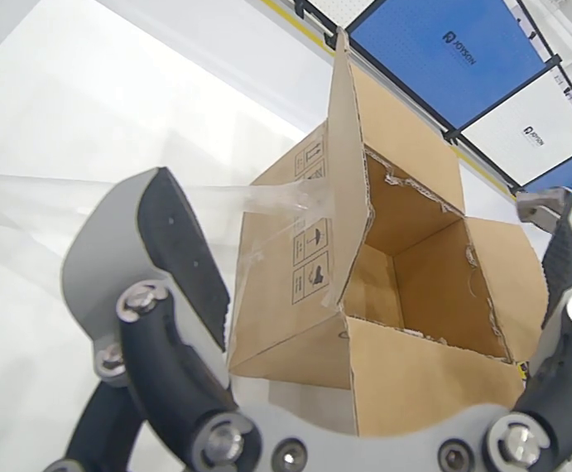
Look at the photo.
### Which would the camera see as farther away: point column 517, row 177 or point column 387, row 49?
Point column 517, row 177

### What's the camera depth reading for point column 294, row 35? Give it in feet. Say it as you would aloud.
Eight feet

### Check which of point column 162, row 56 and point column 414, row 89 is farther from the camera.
Point column 414, row 89

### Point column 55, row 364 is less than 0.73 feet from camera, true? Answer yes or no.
No

